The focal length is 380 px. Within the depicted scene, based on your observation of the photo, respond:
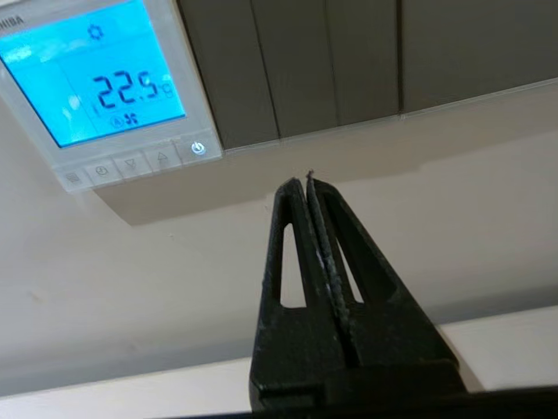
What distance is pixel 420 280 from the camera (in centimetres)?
28.5

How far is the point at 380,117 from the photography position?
18.1 cm

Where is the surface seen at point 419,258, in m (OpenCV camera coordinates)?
(0.100, 0.035, 0.270)

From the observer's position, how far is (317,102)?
17.3 centimetres

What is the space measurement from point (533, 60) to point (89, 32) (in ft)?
0.629

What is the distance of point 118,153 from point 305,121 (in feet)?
0.300

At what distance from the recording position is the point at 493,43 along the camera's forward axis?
0.550 feet

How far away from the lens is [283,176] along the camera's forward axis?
216mm

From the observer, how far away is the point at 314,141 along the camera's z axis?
20.4 centimetres

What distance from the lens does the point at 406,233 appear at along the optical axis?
0.836 ft

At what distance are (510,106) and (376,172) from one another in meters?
0.076

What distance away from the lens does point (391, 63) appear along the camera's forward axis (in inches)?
6.54

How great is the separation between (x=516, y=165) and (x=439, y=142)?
0.181 feet

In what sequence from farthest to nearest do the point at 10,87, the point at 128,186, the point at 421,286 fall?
the point at 421,286 → the point at 128,186 → the point at 10,87

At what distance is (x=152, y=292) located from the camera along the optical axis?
269 millimetres

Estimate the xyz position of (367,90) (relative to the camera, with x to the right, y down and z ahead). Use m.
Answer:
(0.040, -0.054, 0.172)

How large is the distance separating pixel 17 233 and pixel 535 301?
38.3cm

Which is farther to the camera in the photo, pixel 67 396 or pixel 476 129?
pixel 67 396

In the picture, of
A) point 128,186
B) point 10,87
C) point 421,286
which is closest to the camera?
point 10,87

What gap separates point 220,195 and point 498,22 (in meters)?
0.158

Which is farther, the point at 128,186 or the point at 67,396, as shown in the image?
the point at 67,396

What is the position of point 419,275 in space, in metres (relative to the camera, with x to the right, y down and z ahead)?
(0.104, 0.049, 0.283)

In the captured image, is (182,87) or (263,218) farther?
(263,218)
